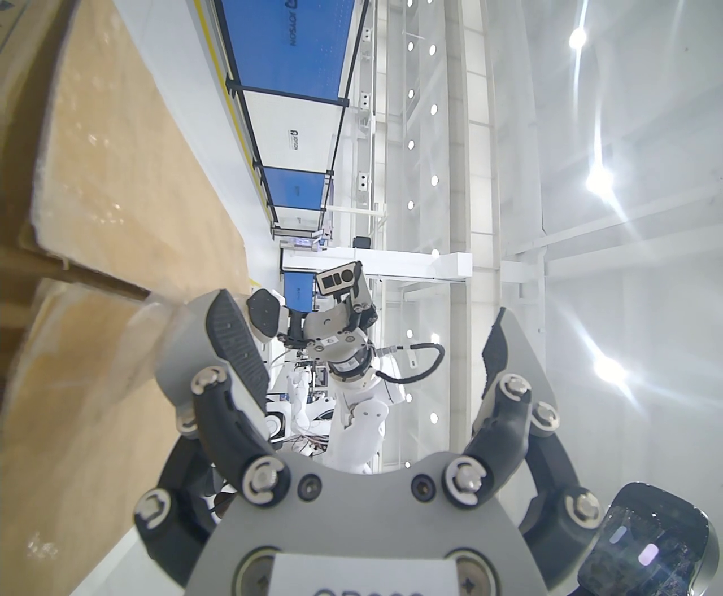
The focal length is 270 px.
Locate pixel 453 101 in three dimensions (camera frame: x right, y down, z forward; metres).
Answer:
(1.866, -4.376, 5.838)

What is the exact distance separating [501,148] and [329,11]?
4.73m

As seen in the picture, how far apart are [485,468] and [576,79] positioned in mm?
6007

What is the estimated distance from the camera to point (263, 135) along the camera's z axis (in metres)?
3.12

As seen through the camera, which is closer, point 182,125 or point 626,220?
point 182,125

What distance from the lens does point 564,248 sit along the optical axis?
4254 millimetres

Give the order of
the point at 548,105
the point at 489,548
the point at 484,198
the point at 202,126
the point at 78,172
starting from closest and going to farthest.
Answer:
the point at 489,548 → the point at 78,172 → the point at 202,126 → the point at 548,105 → the point at 484,198

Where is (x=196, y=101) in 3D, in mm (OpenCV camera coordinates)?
(-1223, -1389, 1805)

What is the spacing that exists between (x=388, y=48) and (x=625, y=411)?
9.43 m

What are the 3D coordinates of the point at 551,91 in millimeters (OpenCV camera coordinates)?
(3055, -3482, 4253)

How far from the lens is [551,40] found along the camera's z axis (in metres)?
4.11

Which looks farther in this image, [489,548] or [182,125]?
[182,125]

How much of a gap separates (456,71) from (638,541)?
7.81 metres

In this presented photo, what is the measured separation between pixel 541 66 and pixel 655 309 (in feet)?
14.40

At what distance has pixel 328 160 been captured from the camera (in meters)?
3.66

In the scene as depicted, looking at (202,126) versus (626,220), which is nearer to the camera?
(202,126)

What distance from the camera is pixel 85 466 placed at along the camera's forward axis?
8.8 centimetres

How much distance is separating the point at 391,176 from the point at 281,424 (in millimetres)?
6889

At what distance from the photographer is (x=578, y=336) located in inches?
159.94

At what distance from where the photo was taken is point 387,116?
7077 millimetres

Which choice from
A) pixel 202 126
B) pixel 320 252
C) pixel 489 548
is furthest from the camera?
pixel 320 252

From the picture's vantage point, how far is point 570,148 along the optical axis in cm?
406.3

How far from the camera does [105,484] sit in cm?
9.9
